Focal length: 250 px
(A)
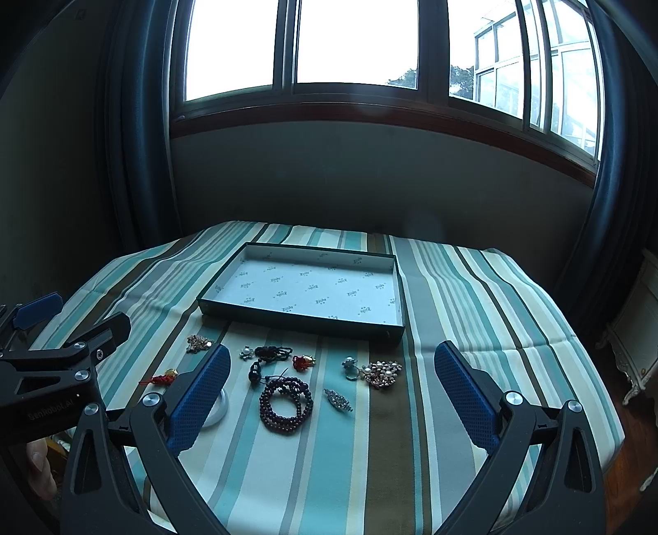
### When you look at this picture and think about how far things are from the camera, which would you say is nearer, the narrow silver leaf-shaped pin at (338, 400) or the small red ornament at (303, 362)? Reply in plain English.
Looks like the narrow silver leaf-shaped pin.

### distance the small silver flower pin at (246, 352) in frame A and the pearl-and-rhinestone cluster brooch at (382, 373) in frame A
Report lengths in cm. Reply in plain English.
I get 18.8 cm.

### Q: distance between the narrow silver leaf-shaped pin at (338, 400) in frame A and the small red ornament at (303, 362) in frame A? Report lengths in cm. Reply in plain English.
Estimated: 7.0 cm.

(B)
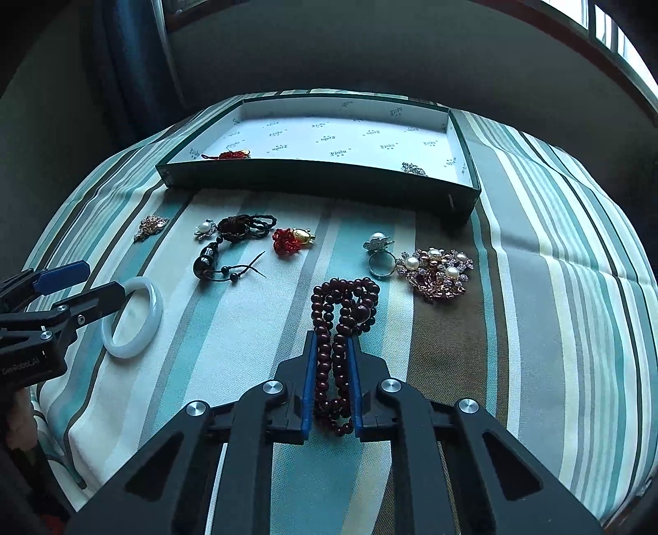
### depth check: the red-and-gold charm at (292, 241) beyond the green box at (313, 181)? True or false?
false

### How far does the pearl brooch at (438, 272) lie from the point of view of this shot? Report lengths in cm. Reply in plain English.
15.6 cm, roughly.

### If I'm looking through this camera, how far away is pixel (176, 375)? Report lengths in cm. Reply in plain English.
The camera is 12.8 cm from pixel (176, 375).

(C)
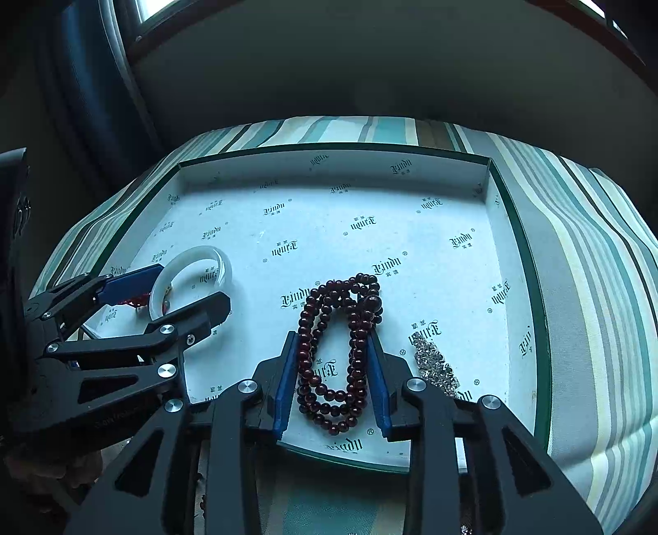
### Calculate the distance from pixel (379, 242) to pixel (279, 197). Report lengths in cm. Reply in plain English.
approx 10.3 cm

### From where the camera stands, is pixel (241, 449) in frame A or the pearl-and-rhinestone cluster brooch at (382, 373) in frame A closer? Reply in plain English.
Pixel (241, 449) in frame A, I think.

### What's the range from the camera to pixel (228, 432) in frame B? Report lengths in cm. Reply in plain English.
Maybe 6.1 cm.

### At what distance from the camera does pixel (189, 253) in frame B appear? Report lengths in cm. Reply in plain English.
The depth is 18.4 cm.

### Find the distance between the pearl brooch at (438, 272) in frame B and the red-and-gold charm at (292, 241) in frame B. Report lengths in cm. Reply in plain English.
They're about 10.1 cm apart.

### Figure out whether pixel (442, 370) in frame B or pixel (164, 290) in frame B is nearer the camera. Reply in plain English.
Pixel (442, 370) in frame B is closest.

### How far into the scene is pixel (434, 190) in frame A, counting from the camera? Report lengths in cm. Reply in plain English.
The camera is 84.2 cm from pixel (434, 190) in frame A.

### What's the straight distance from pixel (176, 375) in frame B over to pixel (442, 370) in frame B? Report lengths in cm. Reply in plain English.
About 16.2 cm.

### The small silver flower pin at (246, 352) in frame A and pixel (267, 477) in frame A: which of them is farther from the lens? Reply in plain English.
I think the small silver flower pin at (246, 352) in frame A.

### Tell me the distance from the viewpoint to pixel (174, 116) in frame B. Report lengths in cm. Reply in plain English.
That's 66.7 cm.

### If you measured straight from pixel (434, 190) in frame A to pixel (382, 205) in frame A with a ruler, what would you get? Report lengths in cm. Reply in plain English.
roughly 21.0 cm

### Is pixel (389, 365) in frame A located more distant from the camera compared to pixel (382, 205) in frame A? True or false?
false

